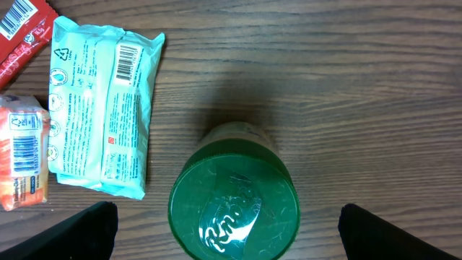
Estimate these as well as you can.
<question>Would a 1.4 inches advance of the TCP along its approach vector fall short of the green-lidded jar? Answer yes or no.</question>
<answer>No</answer>
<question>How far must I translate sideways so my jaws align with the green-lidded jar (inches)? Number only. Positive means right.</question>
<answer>+0.1</answer>
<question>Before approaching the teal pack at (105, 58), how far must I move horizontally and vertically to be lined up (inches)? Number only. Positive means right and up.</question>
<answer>(-3.5, +1.9)</answer>
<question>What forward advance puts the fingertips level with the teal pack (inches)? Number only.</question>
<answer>4.0</answer>
